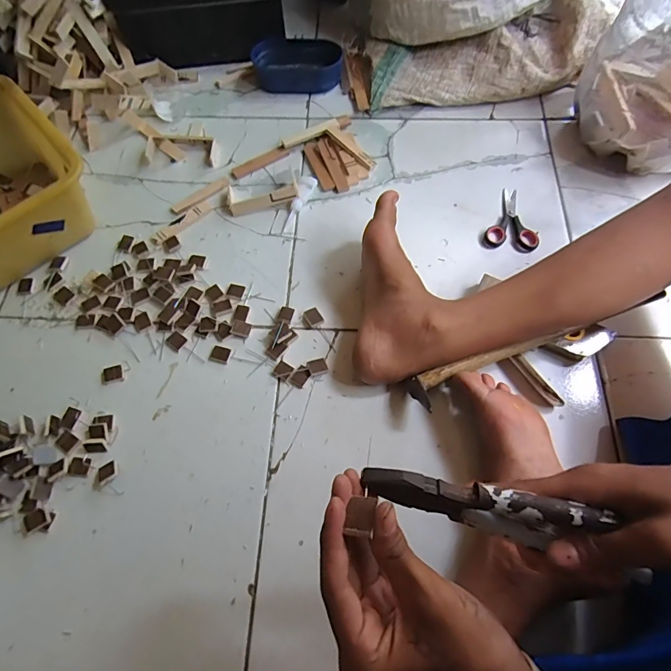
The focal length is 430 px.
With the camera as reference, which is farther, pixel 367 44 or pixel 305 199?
pixel 367 44

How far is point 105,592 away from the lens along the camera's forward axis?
439 millimetres

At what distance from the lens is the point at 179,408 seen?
1.729ft

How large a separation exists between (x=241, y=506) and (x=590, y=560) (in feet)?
1.12

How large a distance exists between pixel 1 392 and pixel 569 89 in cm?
97.4

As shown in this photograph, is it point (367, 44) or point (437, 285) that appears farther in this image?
point (367, 44)

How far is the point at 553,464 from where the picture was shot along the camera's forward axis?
445mm

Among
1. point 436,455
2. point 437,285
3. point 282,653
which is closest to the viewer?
point 282,653

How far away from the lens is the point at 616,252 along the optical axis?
1.512ft

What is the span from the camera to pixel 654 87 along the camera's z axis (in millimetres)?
589

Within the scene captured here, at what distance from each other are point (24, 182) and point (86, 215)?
0.602 feet

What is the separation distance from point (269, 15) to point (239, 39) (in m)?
0.07

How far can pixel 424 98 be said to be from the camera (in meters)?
0.71

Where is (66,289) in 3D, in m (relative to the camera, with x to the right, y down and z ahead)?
(-0.370, -0.064, 0.590)

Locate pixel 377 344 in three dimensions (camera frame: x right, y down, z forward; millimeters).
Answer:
(49, 10, 500)

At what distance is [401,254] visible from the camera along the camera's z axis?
0.52 meters

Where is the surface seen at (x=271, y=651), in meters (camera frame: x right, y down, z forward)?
(-0.063, 0.309, 0.420)

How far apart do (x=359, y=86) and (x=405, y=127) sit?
10.9 cm

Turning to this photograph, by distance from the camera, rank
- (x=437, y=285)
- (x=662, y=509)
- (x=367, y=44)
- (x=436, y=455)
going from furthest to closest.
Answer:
1. (x=367, y=44)
2. (x=437, y=285)
3. (x=436, y=455)
4. (x=662, y=509)

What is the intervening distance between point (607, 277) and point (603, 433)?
179mm

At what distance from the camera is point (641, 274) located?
0.46 m

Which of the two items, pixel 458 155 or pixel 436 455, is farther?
pixel 458 155

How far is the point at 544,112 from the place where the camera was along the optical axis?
0.72 meters
